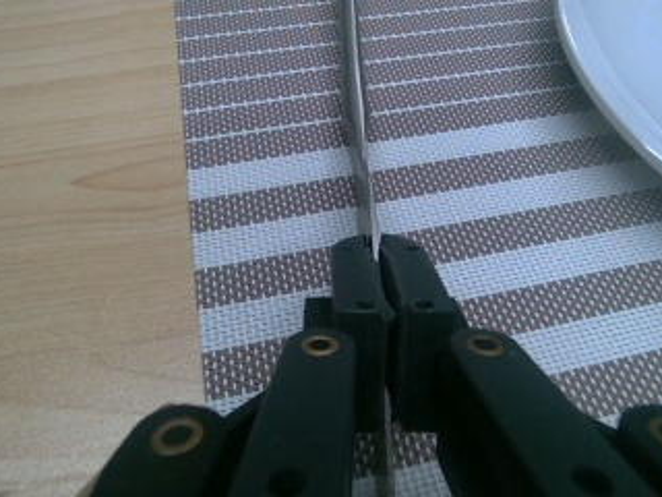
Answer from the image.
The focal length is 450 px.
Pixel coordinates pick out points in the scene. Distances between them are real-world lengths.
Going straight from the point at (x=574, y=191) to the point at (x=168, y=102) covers 0.131 m.
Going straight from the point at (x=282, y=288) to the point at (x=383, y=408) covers 0.046 m.
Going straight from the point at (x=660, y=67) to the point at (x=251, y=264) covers 0.155 m.
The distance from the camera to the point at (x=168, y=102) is 0.148 m.
